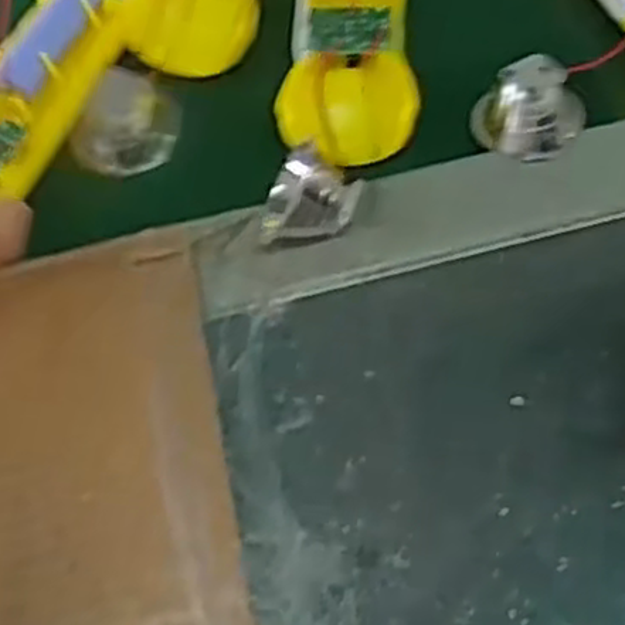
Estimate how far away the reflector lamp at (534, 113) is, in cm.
42.3
